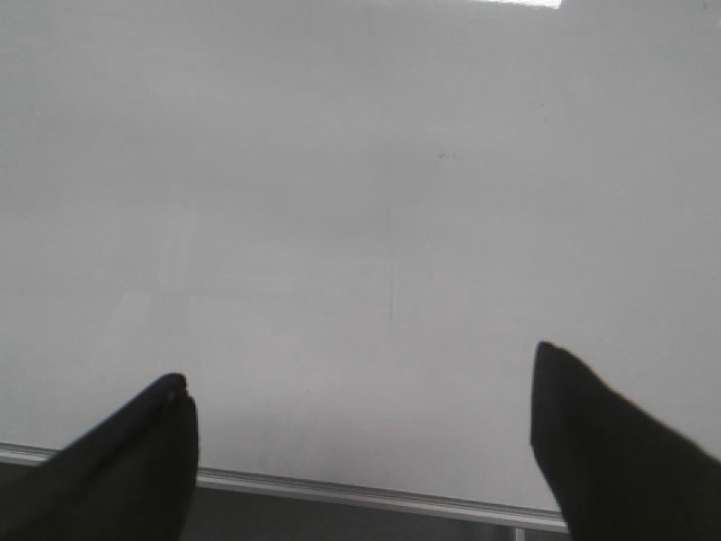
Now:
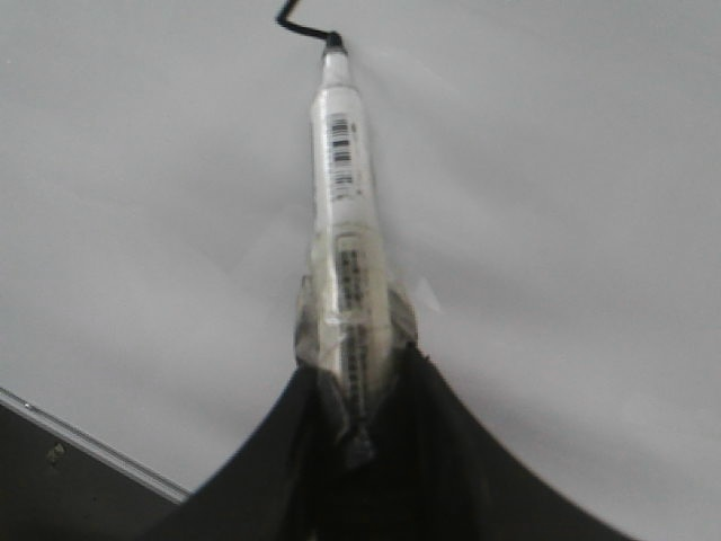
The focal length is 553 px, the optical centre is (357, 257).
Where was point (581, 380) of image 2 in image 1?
[247, 206]
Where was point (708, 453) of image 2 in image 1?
[321, 222]
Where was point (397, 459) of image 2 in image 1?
on the gripper
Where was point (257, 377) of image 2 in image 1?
[68, 293]
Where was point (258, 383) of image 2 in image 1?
[70, 298]
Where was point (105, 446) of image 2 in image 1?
out of view
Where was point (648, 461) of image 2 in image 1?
[296, 239]
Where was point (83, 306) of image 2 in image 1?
out of view
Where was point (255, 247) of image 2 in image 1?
[40, 195]
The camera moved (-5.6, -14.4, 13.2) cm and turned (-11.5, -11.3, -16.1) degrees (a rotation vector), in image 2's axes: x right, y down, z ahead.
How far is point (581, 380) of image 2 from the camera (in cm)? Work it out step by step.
Match in image 1: (247, 206)
Lens distortion: small
Corrected for the turn = (247, 206) rotated by (11.5, 11.3, 16.1) degrees = (389, 79)
Parallax in y = 79 - 380 = -301 px
Pixels from centre = 79 - 257 = -178 px
Depth = (focal length · move down - pixels from centre · move ahead) / parallax = (553 · (-14.4) - (-178) · 13.2) / (-301) = (-7963.2 - (-2349.6)) / (-301) = -5613.6 / (-301) = 18.6 cm
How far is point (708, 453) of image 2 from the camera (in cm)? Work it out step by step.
Match in image 1: (321, 222)
Lens distortion: small
Corrected for the turn = (321, 222) rotated by (11.5, 11.3, 16.1) degrees = (458, 114)
Parallax in y = 114 - 453 = -339 px
Pixels from centre = 114 - 257 = -143 px
Depth = (focal length · move down - pixels from centre · move ahead) / parallax = (553 · (-14.4) - (-143) · 13.2) / (-339) = (-7963.2 - (-1887.6)) / (-339) = -6075.6 / (-339) = 17.9 cm
